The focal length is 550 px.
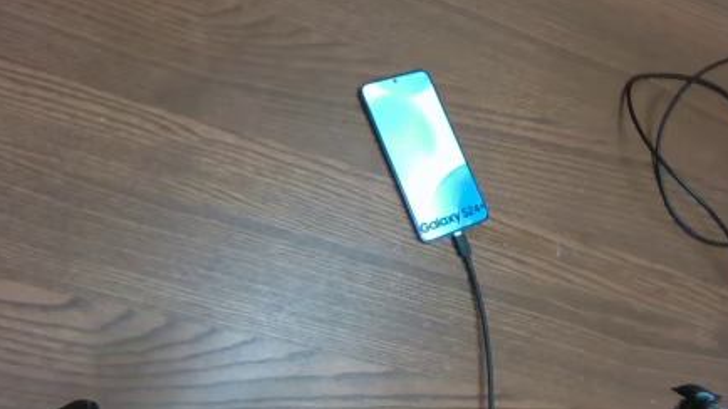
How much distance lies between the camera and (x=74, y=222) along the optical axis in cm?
40.8

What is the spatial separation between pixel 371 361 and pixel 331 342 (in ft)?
0.123

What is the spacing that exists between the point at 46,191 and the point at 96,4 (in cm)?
16.5

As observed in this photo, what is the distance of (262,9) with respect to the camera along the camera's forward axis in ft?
1.661

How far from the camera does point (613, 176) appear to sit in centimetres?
57.6

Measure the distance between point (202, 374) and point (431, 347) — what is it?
7.49 inches

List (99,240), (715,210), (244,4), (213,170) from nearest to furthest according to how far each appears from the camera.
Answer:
(99,240)
(213,170)
(244,4)
(715,210)

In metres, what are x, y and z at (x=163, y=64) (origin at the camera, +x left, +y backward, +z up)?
(0.167, -0.464, 0.117)

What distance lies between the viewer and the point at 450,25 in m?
0.566

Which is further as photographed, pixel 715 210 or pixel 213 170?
pixel 715 210

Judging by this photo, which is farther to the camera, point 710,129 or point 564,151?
point 710,129

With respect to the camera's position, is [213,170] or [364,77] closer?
[213,170]

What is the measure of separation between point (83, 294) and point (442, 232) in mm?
294

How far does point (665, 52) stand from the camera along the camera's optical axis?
65.3cm

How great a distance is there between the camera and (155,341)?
1.317 ft

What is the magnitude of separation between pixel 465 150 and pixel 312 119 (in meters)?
0.150

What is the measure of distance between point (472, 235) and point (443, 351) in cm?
11.1

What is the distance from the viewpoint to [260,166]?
464 millimetres

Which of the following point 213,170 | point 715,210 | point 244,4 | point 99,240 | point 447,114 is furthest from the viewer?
point 715,210

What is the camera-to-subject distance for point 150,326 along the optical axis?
15.89 inches

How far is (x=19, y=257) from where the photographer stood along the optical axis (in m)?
0.391

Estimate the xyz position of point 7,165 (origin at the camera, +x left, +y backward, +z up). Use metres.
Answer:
(0.264, -0.406, 0.029)

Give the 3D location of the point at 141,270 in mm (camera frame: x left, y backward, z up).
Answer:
(169, -413, -50)
